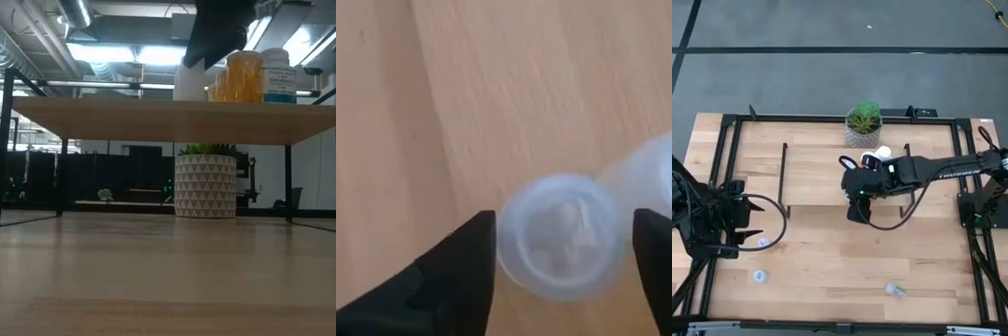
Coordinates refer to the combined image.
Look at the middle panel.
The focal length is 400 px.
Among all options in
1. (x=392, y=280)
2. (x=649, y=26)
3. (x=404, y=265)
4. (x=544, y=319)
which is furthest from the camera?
(x=404, y=265)

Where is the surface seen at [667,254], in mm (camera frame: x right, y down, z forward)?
(36, 19, 85)

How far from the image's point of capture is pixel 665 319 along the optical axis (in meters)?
0.087

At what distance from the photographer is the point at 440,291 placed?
0.064 m

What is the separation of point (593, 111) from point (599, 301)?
0.075m

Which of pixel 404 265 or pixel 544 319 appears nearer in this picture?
pixel 544 319

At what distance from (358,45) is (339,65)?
22 mm

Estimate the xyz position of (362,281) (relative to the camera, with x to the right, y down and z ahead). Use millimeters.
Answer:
(-98, 79, 287)

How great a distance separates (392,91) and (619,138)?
208 mm

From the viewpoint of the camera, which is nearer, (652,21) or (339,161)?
(652,21)

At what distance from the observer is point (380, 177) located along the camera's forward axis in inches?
11.82

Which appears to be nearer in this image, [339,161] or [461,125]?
[461,125]

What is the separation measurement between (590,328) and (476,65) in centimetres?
11.2

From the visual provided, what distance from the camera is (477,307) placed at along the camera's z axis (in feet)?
0.271

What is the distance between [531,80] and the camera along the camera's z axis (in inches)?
6.43

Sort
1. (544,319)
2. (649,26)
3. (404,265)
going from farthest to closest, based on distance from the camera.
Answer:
1. (404,265)
2. (649,26)
3. (544,319)

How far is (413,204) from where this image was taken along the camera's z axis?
0.298 metres

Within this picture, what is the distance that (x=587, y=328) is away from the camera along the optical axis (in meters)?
0.148

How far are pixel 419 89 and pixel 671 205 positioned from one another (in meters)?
0.251

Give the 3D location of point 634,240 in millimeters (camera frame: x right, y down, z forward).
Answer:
(35, 19, 106)

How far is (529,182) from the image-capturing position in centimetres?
15.6

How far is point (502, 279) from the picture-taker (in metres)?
0.150

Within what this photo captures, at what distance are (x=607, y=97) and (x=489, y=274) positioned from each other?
0.100 meters
